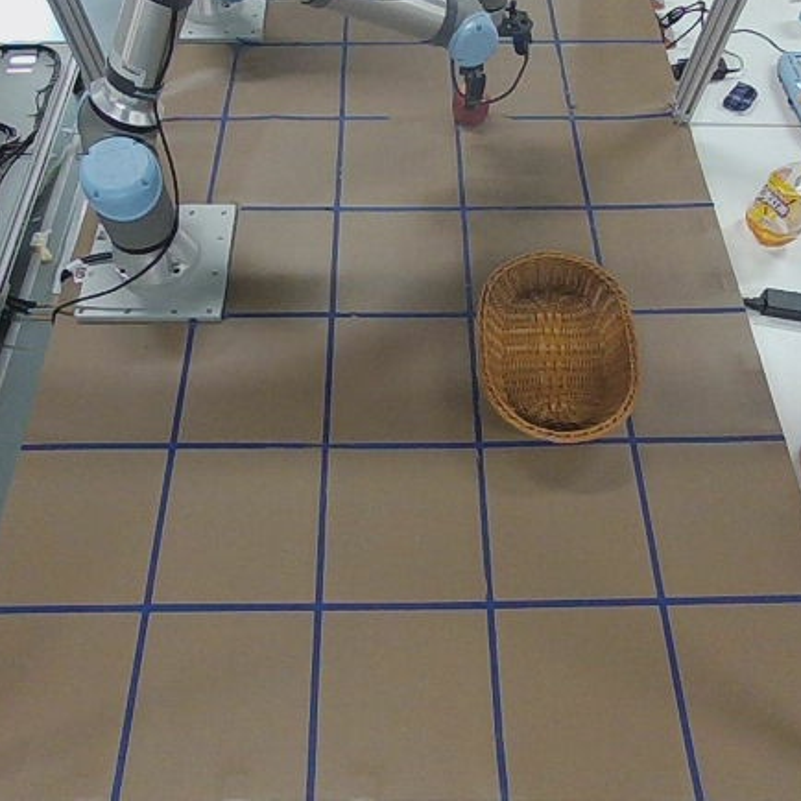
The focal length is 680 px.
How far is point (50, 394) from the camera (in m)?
1.11
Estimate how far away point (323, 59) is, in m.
1.51
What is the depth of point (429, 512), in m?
1.01
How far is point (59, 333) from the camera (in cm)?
116.6
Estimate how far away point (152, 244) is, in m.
1.11
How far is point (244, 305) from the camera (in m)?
1.19
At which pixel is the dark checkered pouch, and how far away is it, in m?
(741, 96), 1.518 m
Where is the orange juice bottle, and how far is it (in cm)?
(789, 202), 126.0 cm
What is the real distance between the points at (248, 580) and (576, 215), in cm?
86.0
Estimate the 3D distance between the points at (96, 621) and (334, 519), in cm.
35.0
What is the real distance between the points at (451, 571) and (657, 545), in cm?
30.1
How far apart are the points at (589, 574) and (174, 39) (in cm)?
97.6
